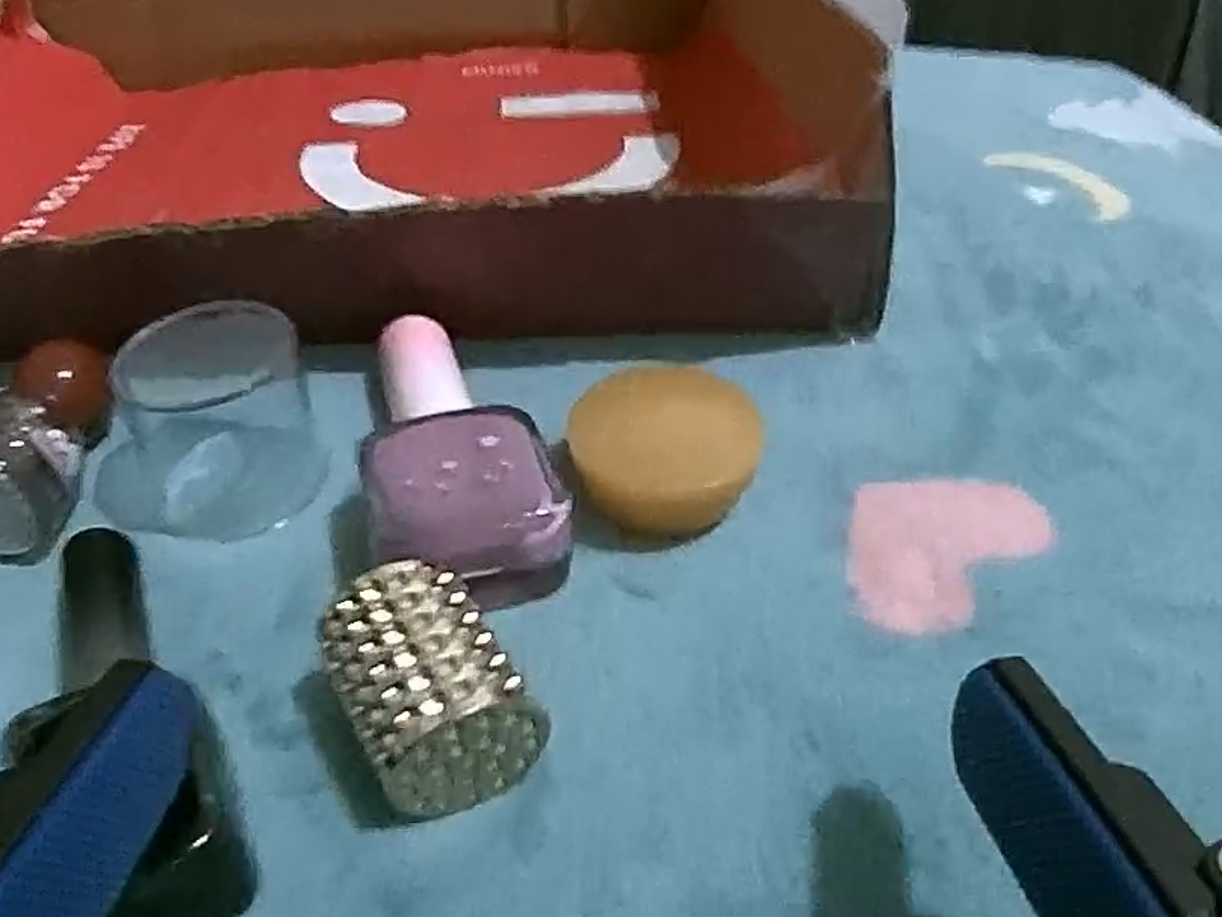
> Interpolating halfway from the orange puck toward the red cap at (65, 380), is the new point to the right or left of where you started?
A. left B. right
A. left
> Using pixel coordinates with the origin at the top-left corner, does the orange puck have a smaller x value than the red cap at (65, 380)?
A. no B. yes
A. no
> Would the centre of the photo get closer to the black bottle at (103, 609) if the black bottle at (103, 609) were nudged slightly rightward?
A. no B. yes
B. yes
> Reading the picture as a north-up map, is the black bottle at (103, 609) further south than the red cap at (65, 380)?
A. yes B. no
A. yes
